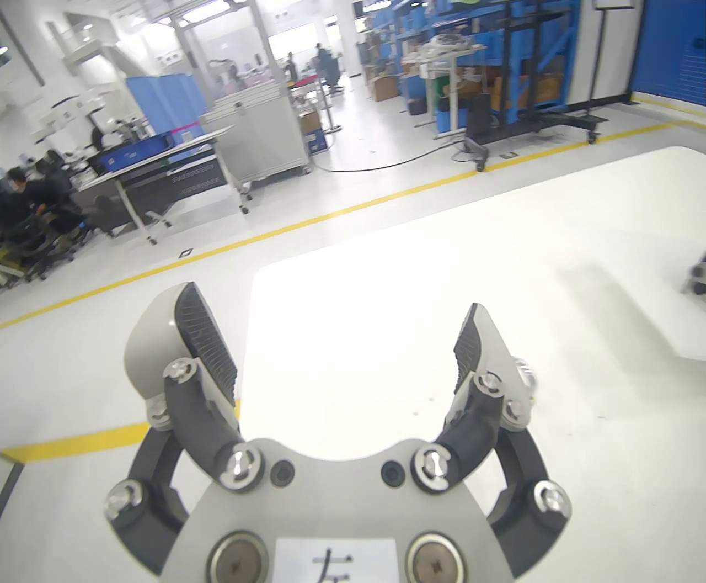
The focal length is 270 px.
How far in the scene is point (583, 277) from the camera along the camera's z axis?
0.34 meters

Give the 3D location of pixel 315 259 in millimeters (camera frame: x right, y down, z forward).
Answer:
(-53, -62, 510)

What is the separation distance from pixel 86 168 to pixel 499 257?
4513 mm

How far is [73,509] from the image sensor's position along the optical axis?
98.6 centimetres

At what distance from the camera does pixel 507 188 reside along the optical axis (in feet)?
5.95

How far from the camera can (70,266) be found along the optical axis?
3060 mm

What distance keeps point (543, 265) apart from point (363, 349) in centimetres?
28.6

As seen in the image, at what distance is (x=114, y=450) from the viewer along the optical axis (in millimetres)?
1153

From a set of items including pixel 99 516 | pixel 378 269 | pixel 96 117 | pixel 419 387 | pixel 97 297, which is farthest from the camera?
pixel 96 117

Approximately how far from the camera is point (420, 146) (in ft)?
9.34

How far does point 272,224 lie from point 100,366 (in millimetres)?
1596

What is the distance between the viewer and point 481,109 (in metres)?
2.06

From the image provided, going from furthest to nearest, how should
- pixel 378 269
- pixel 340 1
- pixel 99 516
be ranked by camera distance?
pixel 340 1 → pixel 99 516 → pixel 378 269

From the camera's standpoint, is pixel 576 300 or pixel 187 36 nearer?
pixel 576 300

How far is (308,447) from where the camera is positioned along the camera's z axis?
28.0 centimetres

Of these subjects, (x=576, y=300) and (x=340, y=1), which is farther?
(x=340, y=1)

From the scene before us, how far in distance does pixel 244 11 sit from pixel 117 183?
6.792ft

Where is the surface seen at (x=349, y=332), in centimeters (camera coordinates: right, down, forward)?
(0.9, 5.7, 37.1)

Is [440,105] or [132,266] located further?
[440,105]

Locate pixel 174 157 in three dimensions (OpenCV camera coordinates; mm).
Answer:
(-1696, -1340, 2559)

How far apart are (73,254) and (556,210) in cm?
507.3

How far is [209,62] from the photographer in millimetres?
2570

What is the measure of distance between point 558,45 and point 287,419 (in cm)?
349.9
